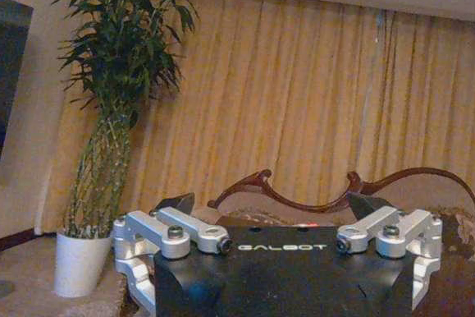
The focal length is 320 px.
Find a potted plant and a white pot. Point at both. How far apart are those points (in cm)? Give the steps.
Potted plant: pixel (120, 52), depth ≈ 194.3 cm
White pot: pixel (79, 257), depth ≈ 185.5 cm
Offset across the image ≈ 122.5 cm
Depth offset = 194.3 - 185.5 = 8.8 cm
Distance = √(offset across the image² + depth offset²) = √(122.5² + 8.8²) = 122.8 cm
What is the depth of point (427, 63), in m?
2.657
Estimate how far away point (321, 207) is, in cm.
206.1
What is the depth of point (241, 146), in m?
2.649
